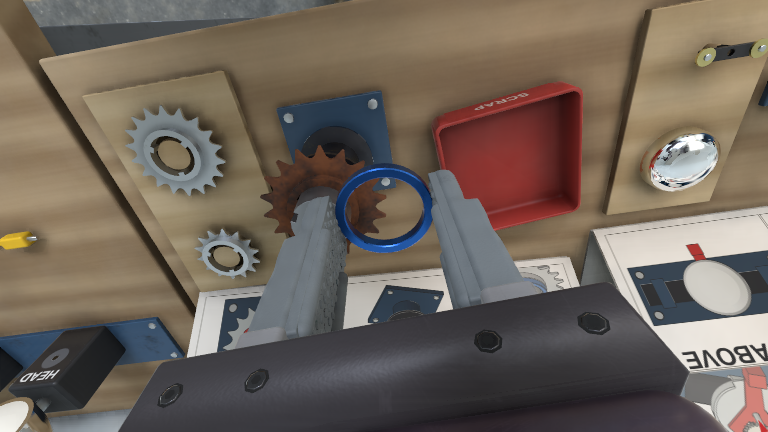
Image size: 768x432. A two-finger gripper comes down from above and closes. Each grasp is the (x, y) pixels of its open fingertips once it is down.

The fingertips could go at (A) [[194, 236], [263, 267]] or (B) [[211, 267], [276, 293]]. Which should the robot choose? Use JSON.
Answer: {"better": "A", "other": "slips"}

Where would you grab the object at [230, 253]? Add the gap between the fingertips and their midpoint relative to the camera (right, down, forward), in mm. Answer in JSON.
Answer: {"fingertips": [[192, 227], [270, 265]], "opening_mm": 84, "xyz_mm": [-156, 33, 345]}

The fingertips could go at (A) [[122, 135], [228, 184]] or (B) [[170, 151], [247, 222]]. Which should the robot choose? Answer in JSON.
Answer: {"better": "A", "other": "finger_hits_object"}

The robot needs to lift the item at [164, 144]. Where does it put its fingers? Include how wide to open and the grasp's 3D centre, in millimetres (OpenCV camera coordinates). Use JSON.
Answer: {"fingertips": [[136, 105], [219, 189]], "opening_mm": 90, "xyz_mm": [-176, -57, 289]}

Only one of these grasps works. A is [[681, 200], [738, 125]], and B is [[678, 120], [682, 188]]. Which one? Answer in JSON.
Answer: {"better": "B", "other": "slips"}

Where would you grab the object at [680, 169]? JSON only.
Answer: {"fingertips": [[640, 194], [712, 117]]}

